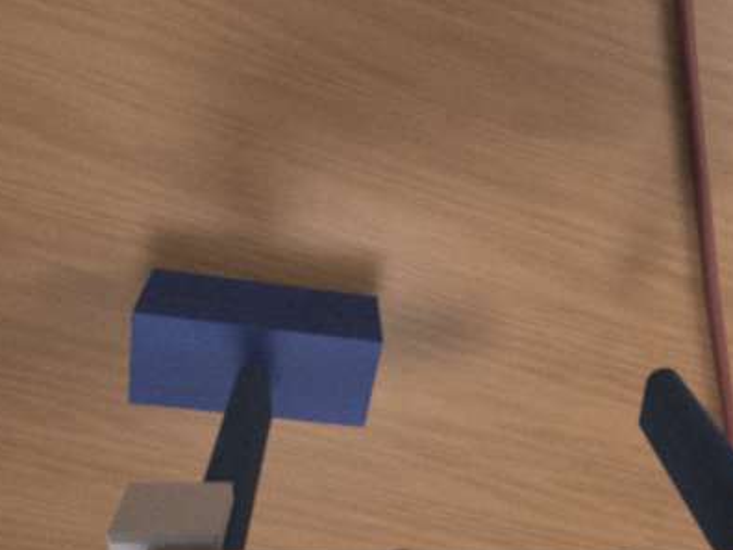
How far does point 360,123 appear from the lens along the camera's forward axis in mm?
169

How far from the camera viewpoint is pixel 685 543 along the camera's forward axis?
24.7 centimetres

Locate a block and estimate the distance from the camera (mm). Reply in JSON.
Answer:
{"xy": [260, 326], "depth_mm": 169}

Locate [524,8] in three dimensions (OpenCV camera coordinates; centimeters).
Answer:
(3.7, -6.3, 15.8)

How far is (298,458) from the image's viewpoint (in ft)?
0.72

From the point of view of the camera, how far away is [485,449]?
222mm

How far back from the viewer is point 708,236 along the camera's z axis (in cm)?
18.5

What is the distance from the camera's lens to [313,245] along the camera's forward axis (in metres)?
0.18

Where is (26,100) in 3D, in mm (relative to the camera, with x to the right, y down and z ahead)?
(-81, -42, 163)

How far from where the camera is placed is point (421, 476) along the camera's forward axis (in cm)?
22.6

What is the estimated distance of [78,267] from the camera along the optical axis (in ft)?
0.60
